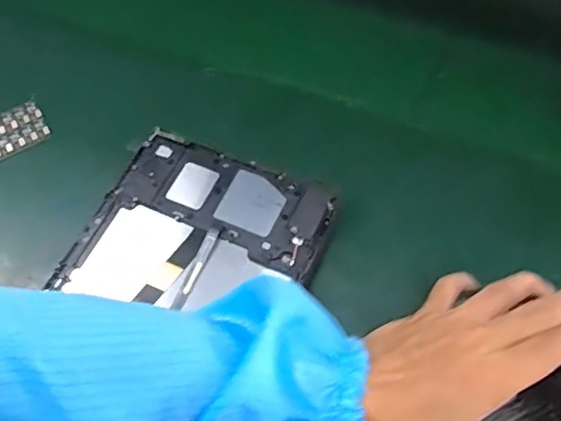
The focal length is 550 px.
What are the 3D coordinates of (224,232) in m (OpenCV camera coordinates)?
(-0.036, 0.014, 0.368)

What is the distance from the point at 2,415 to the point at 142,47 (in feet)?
1.062

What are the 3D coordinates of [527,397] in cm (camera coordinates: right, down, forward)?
(13.7, 10.4, 30.0)

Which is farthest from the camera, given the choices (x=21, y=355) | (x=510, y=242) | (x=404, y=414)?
(x=510, y=242)

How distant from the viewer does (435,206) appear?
1.296 feet

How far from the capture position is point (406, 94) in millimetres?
448

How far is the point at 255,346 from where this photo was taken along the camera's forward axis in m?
0.261

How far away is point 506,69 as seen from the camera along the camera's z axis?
44.4 cm

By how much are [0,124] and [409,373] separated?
369mm

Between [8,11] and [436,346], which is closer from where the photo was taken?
[436,346]

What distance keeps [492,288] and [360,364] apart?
0.093 meters

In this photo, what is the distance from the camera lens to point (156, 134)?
0.405 metres

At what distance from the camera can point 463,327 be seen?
29.5 centimetres

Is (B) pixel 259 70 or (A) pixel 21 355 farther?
(B) pixel 259 70

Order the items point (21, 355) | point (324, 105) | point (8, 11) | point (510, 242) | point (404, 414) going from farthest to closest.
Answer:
1. point (8, 11)
2. point (324, 105)
3. point (510, 242)
4. point (404, 414)
5. point (21, 355)

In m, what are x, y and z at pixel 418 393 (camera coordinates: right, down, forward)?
(0.070, 0.093, 0.279)

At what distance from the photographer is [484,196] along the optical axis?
39.5cm

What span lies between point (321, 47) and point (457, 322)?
0.276 metres

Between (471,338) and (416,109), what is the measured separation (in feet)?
0.705

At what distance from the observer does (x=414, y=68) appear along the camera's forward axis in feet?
1.510

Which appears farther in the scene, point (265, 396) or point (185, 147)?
point (185, 147)

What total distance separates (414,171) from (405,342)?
153 millimetres

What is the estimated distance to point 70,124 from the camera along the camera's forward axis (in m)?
0.453
